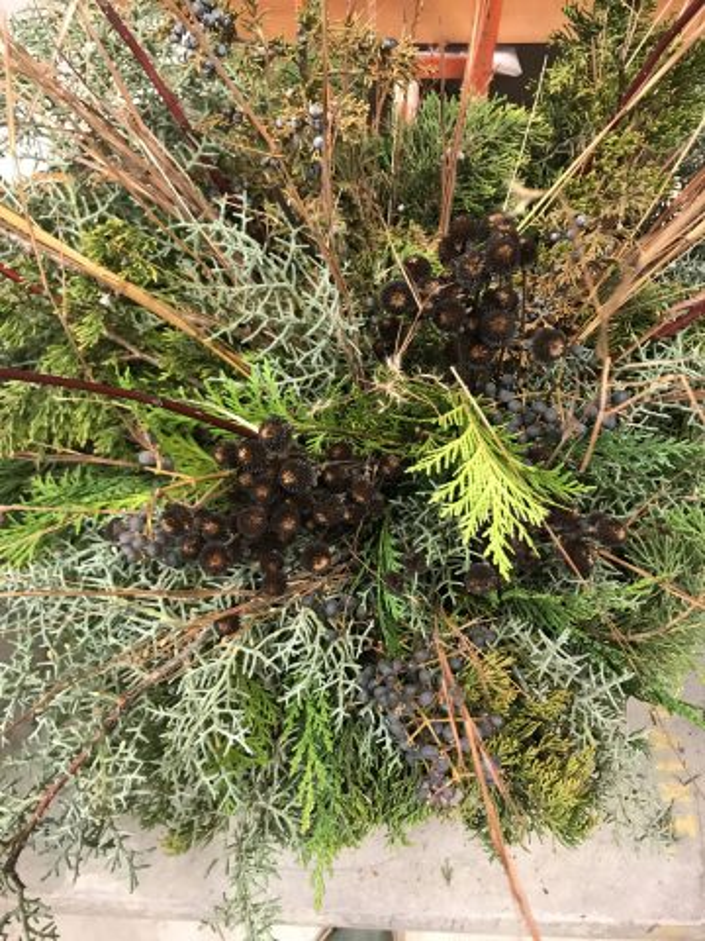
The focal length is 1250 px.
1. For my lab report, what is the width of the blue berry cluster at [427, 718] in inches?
2.9 inches
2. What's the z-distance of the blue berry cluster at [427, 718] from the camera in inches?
32.7 inches
